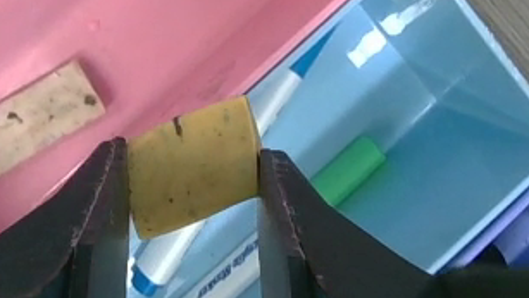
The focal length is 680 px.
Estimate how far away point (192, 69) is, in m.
0.233
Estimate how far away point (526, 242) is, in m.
0.264
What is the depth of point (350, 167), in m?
0.240
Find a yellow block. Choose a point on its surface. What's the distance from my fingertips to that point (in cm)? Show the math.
Where the fingertips would meet: at (198, 161), depth ≈ 14.9 cm
Yellow block: at (195, 166), depth ≈ 14.3 cm
Forward = object depth − fingertip depth = 14.3 − 14.9 = -0.6 cm
Right of the fingertips ≈ -0.1 cm
Down from the fingertips ≈ 0.0 cm
Straight-line distance = √(forward² + right² + down²) = √((-0.6)² + (-0.1)² + 0.0²) = 0.6 cm
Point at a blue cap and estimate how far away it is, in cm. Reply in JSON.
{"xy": [142, 283], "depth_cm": 23.0}
